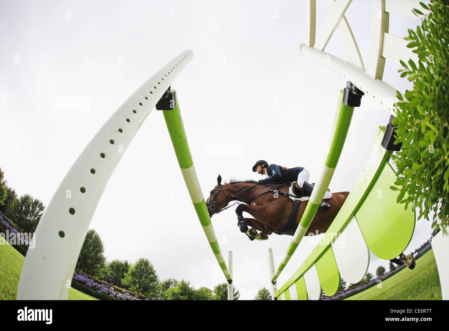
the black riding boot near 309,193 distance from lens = 3.00 meters
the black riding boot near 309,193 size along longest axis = 0.44 meters
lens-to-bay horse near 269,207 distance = 3.04 meters
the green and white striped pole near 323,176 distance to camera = 1.95 meters
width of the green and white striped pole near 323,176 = 0.09 meters
